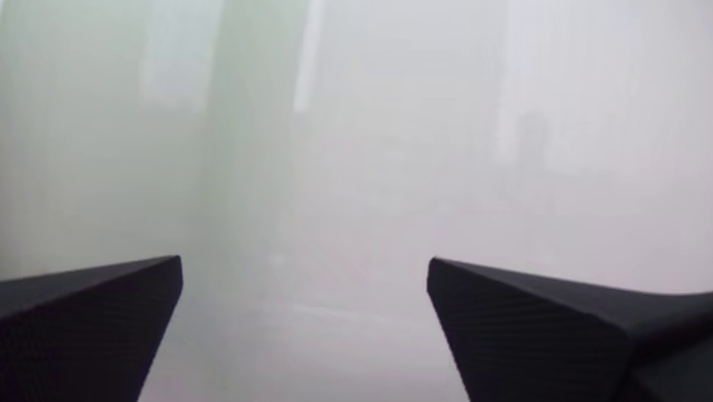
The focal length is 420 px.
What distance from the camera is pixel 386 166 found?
603 millimetres

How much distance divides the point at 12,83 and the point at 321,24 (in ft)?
1.828

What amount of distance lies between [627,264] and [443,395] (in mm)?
418

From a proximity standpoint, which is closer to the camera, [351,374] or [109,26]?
[109,26]

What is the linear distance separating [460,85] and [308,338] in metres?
0.452

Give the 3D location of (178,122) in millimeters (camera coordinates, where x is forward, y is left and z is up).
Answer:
(569, 261, 114)

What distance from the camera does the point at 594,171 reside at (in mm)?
634

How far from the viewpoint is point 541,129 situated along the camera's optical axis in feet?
2.013

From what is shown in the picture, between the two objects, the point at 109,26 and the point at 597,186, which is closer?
the point at 109,26

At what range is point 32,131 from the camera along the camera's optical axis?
1.797 feet

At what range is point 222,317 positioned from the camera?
62.4 cm

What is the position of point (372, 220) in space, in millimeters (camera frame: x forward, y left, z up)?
(615, -24, -29)

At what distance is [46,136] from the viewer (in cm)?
55.2

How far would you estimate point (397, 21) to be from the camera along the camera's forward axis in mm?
570

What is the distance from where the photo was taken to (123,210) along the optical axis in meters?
0.583

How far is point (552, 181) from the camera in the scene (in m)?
0.629

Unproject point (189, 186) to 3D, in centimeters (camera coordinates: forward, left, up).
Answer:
(58.5, 24.6, 1.9)

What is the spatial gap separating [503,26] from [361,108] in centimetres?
26.3

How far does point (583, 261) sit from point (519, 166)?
223 mm

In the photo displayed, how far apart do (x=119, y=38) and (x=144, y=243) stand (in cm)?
32.9
